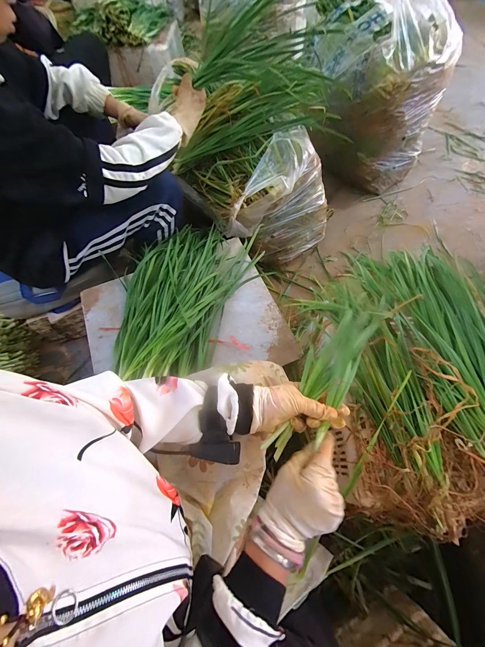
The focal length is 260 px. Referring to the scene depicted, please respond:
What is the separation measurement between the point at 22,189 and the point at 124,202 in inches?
7.48

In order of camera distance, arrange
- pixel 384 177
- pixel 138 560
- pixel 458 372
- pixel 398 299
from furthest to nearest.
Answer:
pixel 384 177 → pixel 398 299 → pixel 458 372 → pixel 138 560

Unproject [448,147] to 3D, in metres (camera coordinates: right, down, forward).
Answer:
(1.045, -0.893, 1.343)

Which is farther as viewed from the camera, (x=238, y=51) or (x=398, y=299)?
(x=238, y=51)

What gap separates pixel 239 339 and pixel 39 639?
0.49m

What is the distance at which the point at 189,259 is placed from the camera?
68.0 cm

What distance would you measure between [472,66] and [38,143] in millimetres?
2496

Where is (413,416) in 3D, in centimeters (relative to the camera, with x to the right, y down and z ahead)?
(28.8, 15.5, 44.4)

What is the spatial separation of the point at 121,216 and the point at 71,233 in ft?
0.42

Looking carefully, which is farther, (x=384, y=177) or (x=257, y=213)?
(x=384, y=177)

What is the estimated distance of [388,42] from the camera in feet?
2.69

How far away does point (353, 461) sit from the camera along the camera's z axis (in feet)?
1.44

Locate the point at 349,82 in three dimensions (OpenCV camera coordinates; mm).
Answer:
(377, -846, 930)

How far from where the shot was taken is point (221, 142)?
2.518ft

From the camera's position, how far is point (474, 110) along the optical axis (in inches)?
58.65

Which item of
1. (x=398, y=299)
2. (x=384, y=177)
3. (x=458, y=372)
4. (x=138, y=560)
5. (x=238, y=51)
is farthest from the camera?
(x=384, y=177)

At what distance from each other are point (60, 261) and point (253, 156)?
0.59 meters

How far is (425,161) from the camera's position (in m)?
1.29

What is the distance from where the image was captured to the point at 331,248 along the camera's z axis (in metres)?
1.08

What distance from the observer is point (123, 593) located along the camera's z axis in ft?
0.74

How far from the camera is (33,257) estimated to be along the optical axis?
0.68m

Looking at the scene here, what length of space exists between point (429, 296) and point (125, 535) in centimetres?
64.1

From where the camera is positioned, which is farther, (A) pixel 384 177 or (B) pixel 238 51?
(A) pixel 384 177
